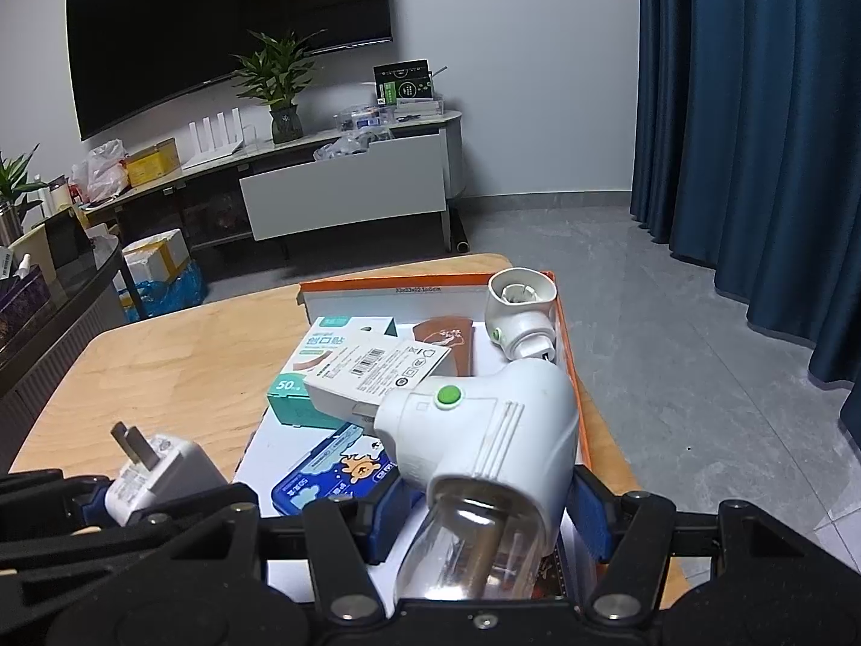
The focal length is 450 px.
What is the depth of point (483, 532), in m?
0.109
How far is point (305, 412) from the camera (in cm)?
29.0
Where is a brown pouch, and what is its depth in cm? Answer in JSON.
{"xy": [444, 330], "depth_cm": 35.1}
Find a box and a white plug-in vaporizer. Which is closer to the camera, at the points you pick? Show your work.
Box: at (353, 379), depth ≈ 25.3 cm
White plug-in vaporizer: at (490, 445), depth ≈ 11.9 cm
Compare the depths: 11.9 < 25.3
Closer: white plug-in vaporizer
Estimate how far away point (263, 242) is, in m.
1.585
